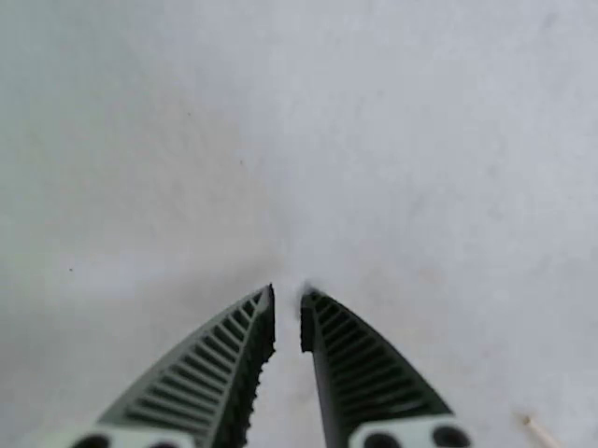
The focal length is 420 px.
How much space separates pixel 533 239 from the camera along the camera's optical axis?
153 mm

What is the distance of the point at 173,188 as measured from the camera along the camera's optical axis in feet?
0.475

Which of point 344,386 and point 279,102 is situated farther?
point 279,102

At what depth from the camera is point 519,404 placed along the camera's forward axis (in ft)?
0.521

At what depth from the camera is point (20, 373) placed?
14.7 centimetres

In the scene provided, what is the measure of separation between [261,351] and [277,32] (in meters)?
0.103

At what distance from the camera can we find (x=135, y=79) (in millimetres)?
141

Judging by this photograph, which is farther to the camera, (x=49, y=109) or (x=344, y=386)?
(x=49, y=109)

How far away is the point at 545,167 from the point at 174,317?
0.142 m

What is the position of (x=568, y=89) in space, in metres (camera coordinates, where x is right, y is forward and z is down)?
(0.095, 0.149, -0.048)

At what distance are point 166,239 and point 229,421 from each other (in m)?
0.080

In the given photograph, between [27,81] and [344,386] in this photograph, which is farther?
[27,81]

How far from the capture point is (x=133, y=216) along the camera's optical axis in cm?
14.5

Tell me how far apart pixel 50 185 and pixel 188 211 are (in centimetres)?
4.6

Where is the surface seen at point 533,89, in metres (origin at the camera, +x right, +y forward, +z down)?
(0.082, 0.148, -0.047)

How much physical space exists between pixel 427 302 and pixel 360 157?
0.190ft

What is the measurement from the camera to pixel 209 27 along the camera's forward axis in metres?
0.141

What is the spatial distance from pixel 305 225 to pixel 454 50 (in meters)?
0.079

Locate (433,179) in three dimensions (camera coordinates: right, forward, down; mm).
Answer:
(47, 149, -16)

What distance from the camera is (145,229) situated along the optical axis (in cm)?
14.6

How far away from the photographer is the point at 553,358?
15.8cm
